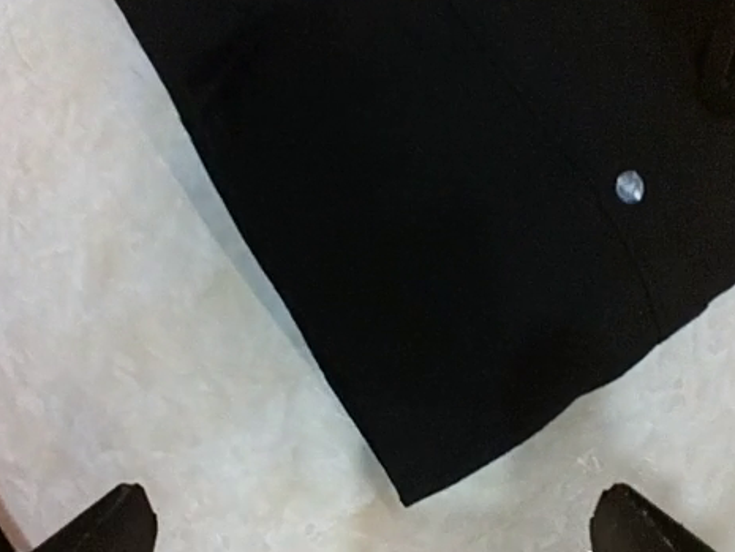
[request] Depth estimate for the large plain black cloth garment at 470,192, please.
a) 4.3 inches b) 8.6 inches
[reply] b)
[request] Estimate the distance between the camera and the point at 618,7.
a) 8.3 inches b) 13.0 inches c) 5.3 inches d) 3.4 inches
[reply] a)
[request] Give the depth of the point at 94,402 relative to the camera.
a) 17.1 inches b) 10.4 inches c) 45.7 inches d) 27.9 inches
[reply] b)
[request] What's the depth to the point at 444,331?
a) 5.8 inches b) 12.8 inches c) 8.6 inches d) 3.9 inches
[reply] c)
